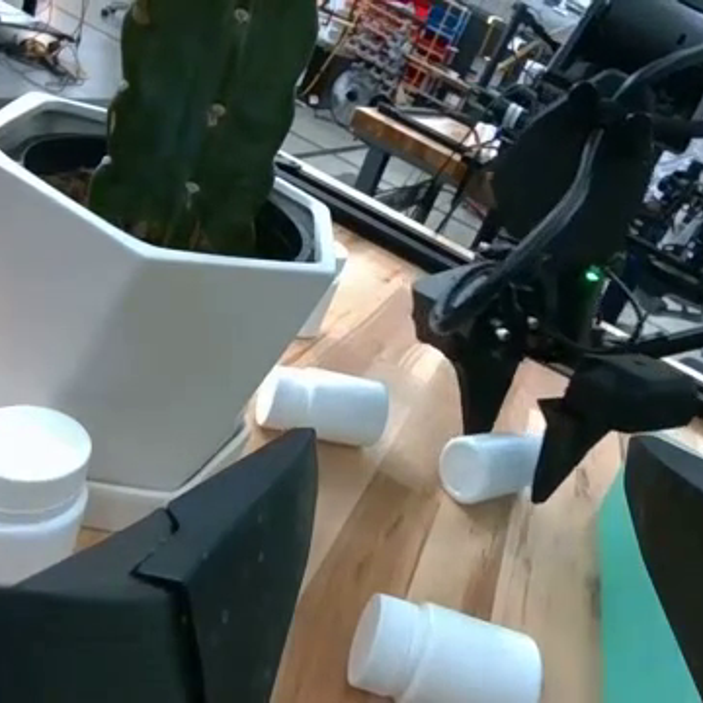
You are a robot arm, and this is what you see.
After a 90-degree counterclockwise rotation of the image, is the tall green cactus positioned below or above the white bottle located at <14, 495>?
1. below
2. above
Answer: 2
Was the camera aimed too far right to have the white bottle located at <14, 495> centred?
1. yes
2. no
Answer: 1
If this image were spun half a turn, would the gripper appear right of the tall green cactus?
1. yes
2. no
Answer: 2
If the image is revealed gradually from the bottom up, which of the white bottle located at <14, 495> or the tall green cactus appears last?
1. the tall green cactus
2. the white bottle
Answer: 1
